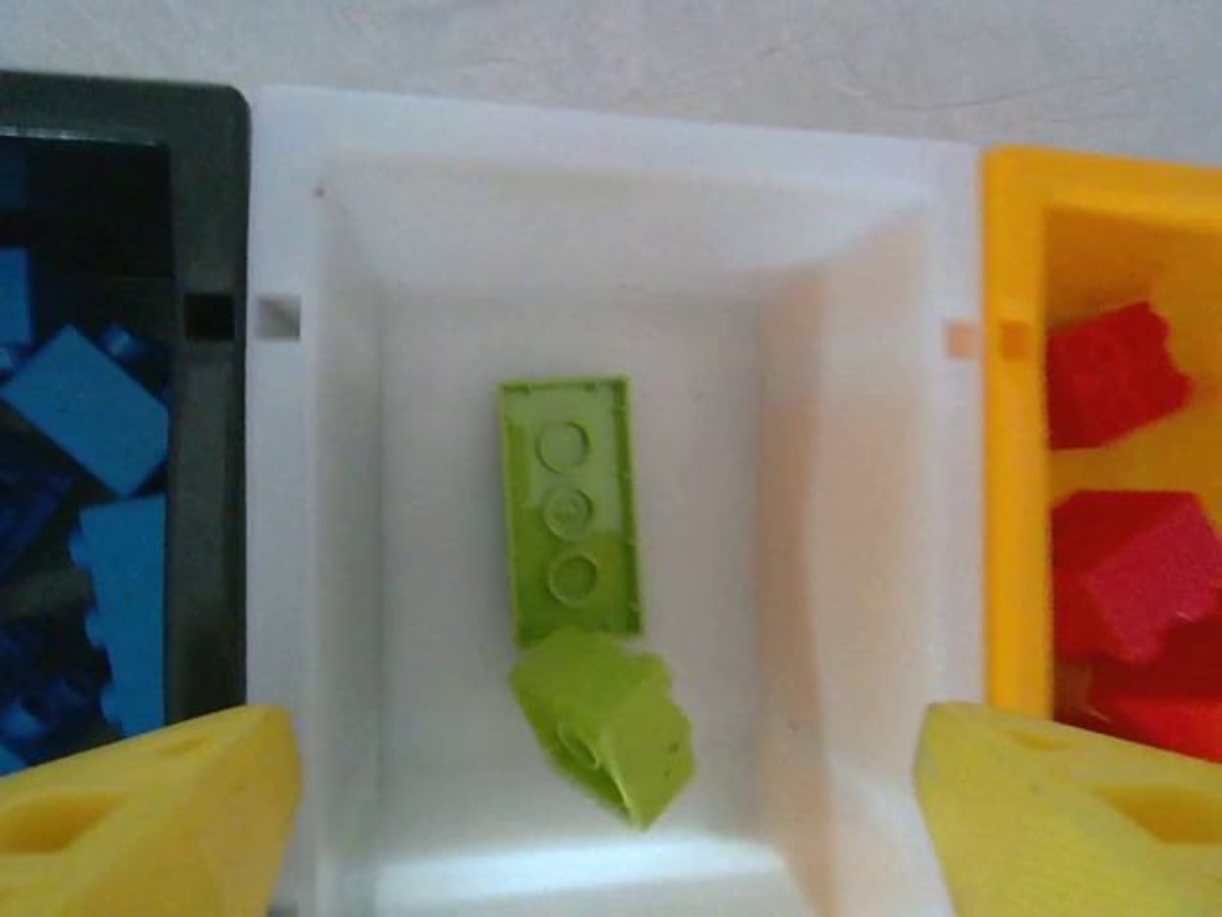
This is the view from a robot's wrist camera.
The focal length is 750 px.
which one is more distant the white bin at (842, 476) or the black bin at (201, 113)
Answer in a sentence.
Answer:
Of the two, the white bin at (842, 476) and the black bin at (201, 113), the farther is the white bin.
What's the actual width across the small tilted brick? Measure in millimetres. Answer in a sentence.
Answer:
The small tilted brick has a width of 46 millimetres.
what is distance between the black bin at (201, 113) and the white bin at (842, 476)
Measure in millimetres. Answer in a sentence.
Answer:
Measured point to point, the black bin at (201, 113) and the white bin at (842, 476) are 132 millimetres apart.
